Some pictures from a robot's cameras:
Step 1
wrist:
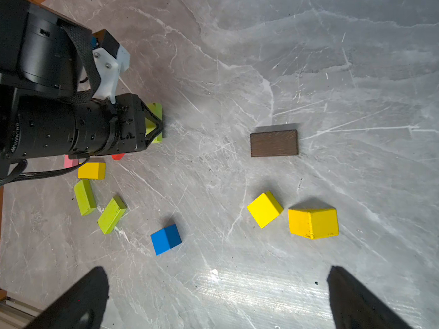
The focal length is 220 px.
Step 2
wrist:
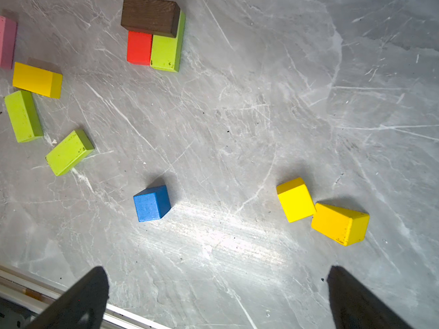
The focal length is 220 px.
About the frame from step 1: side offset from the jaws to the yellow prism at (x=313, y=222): right by 0.111 meters
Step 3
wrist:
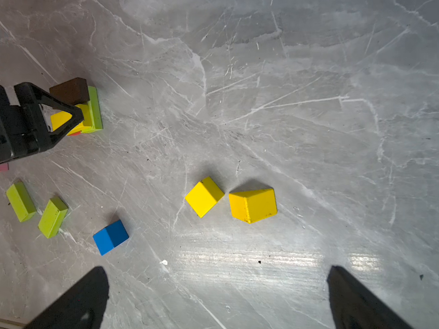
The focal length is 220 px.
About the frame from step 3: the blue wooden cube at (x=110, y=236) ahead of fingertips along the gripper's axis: 0.169 meters
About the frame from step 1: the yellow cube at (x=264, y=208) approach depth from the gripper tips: 0.151 meters
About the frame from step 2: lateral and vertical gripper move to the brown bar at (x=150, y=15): left by 0.066 meters, up by 0.100 meters
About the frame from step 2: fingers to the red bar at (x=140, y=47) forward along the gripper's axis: 0.217 meters
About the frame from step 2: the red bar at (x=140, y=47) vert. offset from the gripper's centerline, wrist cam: up by 0.071 meters
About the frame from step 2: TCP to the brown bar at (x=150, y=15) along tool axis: 0.208 meters
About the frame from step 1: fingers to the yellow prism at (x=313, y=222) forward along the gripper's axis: 0.128 meters
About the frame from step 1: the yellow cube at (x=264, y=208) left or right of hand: right
